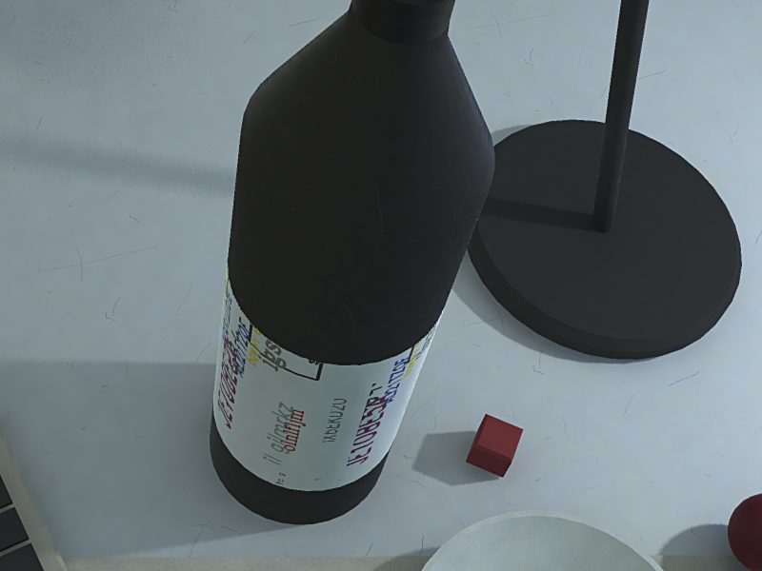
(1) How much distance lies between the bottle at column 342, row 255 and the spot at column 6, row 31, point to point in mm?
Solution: Approximately 413 millimetres.
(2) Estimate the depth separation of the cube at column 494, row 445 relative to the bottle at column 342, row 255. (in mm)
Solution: It's 204 millimetres farther away.
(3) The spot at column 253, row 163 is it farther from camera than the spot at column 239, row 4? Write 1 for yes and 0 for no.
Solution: 0
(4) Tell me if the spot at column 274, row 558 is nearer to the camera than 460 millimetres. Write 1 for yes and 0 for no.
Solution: 0
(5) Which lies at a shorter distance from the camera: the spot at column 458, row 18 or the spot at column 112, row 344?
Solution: Should be the spot at column 112, row 344.
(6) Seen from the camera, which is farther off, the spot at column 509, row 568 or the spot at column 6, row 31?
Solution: Looks like the spot at column 6, row 31.
